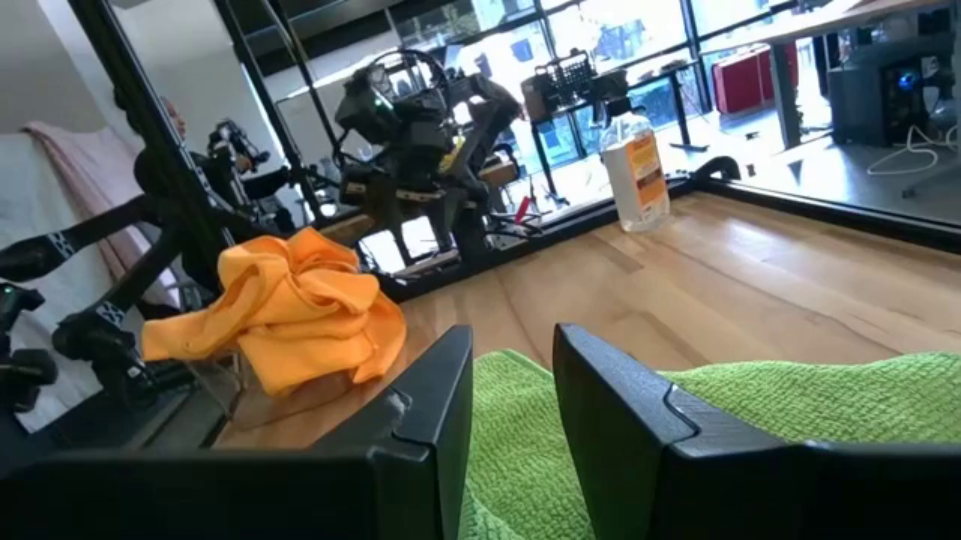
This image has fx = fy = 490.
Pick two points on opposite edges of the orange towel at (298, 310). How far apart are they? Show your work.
Real span ≈ 28.7 cm
Opposite edges: (143, 334), (386, 297)
Span in the image = sqrt((386 - 143)^2 + (334 - 297)^2) = 246 px
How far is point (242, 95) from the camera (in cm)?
377.6
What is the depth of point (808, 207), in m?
0.558
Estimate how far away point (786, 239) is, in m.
0.529
